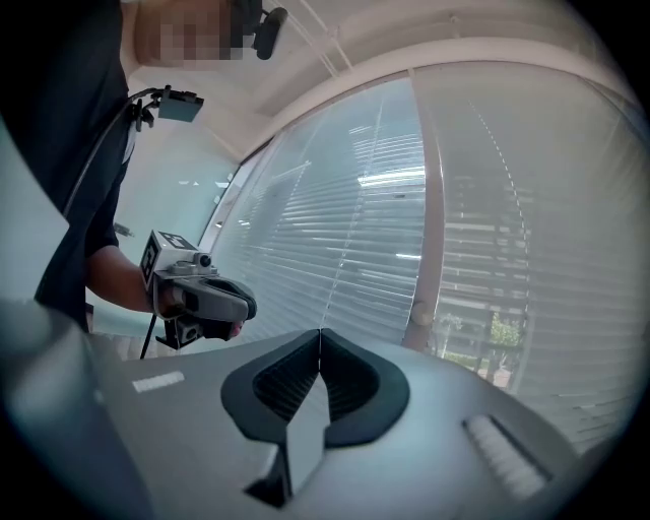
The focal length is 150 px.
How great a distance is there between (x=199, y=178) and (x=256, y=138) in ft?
2.888

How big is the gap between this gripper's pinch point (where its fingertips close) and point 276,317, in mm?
301

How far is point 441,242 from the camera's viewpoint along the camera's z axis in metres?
0.186

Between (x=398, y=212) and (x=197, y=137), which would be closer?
(x=398, y=212)

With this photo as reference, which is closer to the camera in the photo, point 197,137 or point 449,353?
point 449,353

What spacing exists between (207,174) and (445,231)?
191.4 cm

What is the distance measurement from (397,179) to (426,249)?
0.564ft

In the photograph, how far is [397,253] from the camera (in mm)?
237

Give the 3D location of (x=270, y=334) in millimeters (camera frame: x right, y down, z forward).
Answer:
(-129, 201, 358)

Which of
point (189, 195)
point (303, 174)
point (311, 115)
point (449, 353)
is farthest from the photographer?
point (189, 195)

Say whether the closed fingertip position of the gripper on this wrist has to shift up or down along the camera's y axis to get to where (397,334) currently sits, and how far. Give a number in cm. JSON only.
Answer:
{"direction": "down", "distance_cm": 6.0}

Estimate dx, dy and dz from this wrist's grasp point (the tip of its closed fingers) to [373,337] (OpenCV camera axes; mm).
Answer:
(88, 74, 110)

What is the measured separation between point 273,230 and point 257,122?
2.113 metres

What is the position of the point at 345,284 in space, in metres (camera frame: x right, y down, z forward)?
(0.047, 0.055, 0.289)

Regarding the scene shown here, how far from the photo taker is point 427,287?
183 mm

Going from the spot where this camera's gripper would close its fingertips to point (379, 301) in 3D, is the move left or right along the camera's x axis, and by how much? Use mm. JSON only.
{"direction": "right", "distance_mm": 100}

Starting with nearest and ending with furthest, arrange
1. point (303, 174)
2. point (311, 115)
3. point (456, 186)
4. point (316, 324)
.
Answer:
1. point (456, 186)
2. point (316, 324)
3. point (303, 174)
4. point (311, 115)

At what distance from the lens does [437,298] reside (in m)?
0.169

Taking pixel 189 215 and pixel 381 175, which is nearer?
pixel 381 175

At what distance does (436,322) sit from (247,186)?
3.499 feet

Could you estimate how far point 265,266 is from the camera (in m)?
0.467

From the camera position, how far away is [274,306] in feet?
1.271

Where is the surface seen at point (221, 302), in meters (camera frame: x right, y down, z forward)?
(-0.094, 0.044, 0.128)

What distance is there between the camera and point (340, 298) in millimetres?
287

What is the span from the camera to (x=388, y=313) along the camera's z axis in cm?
21.5

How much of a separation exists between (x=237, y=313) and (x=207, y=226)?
169.9cm

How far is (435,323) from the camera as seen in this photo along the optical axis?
159 mm
